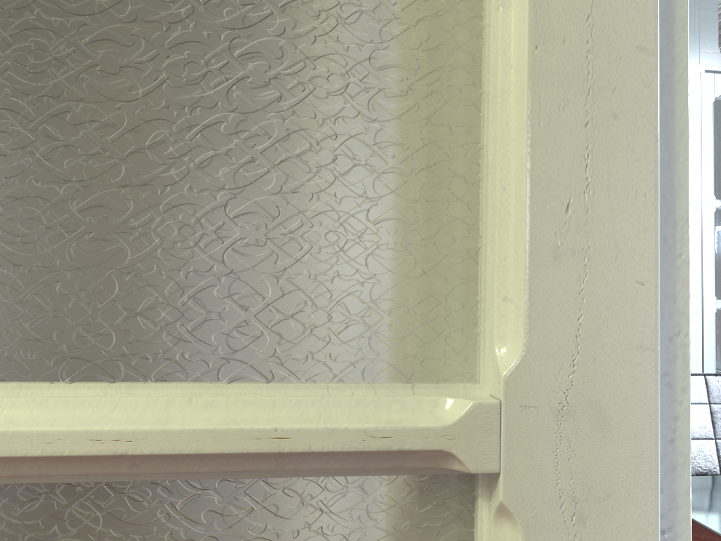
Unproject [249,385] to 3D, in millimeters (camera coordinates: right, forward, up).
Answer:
(-49, 295, -50)

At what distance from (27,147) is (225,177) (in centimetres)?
8

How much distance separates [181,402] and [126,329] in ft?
0.13

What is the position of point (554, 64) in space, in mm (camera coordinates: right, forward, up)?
(90, 303, 95)

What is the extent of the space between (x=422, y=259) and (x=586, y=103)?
0.35ft

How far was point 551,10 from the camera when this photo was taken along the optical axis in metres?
0.30

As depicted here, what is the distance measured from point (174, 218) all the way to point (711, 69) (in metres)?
3.13

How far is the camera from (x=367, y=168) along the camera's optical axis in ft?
1.00

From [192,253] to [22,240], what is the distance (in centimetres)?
7

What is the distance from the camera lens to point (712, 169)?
2832mm

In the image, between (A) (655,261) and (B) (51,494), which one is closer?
(B) (51,494)

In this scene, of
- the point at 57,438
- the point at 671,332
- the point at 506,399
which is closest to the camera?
the point at 57,438

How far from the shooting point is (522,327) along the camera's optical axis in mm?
300

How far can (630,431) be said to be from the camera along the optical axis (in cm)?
31

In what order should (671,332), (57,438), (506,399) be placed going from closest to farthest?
(57,438)
(506,399)
(671,332)

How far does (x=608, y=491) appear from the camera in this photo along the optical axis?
31 cm

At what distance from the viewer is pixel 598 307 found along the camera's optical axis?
1.00 feet

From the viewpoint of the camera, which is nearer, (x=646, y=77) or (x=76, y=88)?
(x=76, y=88)

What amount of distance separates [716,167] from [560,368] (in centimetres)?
297

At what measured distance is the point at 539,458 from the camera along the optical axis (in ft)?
0.99

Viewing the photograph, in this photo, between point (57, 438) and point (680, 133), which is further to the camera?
point (680, 133)

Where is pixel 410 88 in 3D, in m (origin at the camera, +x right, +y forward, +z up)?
(0.02, 0.31, 0.09)

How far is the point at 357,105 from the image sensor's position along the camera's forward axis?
1.00 feet
